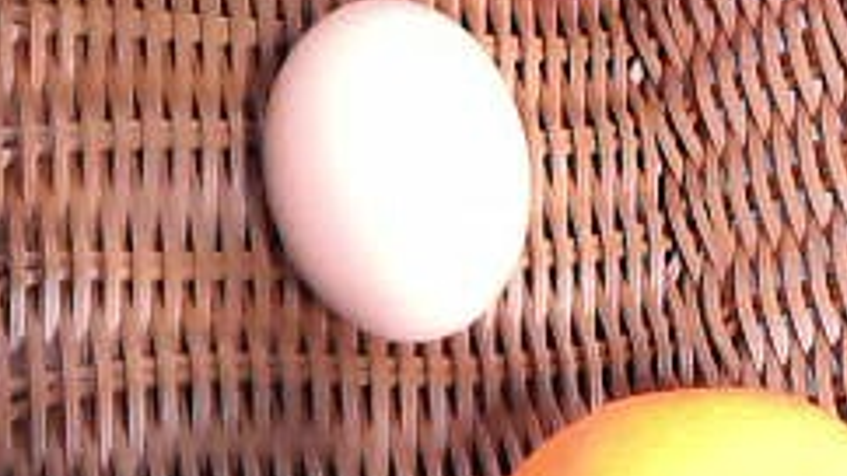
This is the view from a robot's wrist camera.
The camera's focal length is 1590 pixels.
(1) How wide is the egg where the fingers would close on it?
Solution: Just about 4.4 cm.
